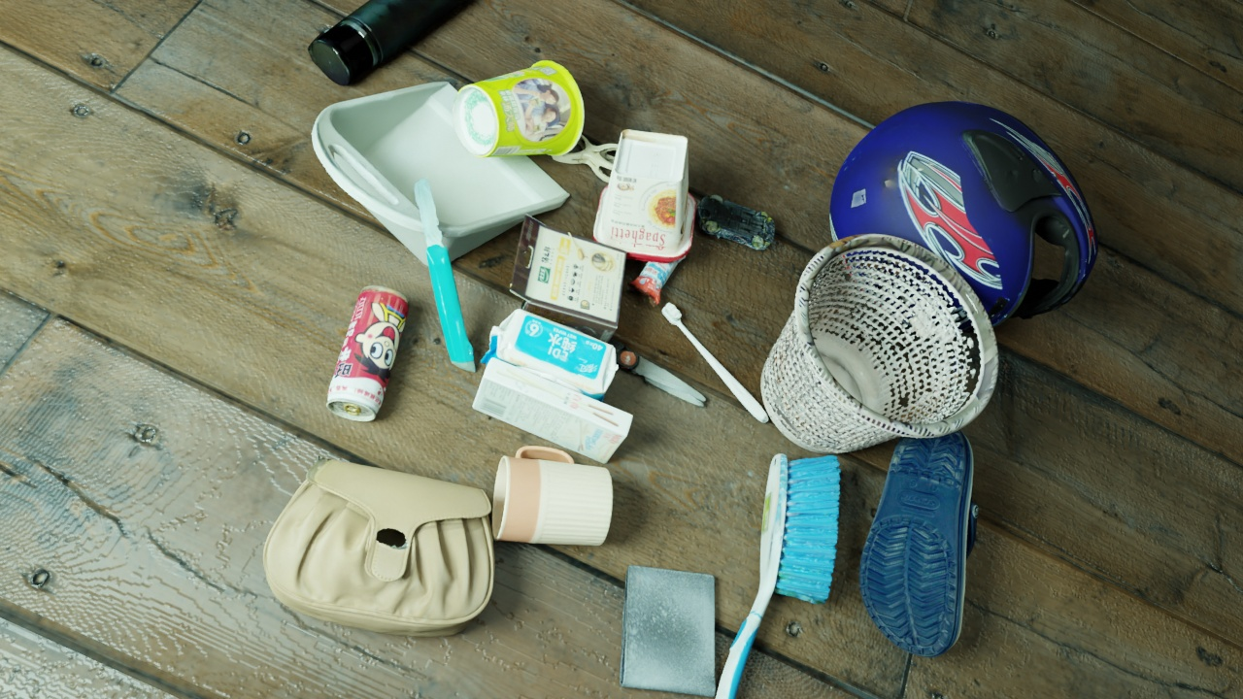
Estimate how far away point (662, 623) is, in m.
0.89
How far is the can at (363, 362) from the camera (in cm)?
91.3
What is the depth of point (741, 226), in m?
1.10
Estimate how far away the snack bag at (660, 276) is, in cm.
106.6
